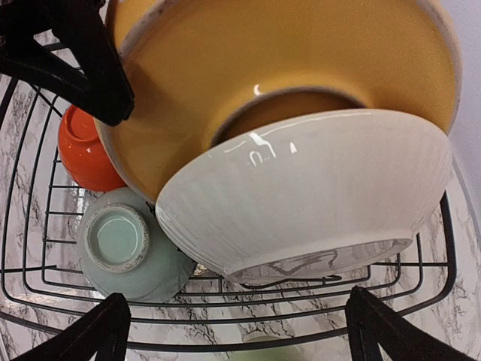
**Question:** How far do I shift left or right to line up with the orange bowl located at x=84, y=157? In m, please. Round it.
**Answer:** Best guess: 0.14 meters left.

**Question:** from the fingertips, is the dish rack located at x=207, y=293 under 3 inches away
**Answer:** no

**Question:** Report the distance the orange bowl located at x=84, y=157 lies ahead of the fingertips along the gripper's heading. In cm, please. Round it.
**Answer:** It's 14 centimeters.

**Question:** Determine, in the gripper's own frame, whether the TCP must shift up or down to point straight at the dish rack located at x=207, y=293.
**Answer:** Shift down.

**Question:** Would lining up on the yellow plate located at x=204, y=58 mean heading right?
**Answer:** no

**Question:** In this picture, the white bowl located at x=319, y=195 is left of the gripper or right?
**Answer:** Should be right.

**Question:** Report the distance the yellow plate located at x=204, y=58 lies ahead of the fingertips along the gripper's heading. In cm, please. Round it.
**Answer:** About 2 centimeters along the axis.

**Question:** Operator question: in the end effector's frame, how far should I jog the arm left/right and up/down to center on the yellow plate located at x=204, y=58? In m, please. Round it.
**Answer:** Move 0.01 meters left and 0.09 meters up.

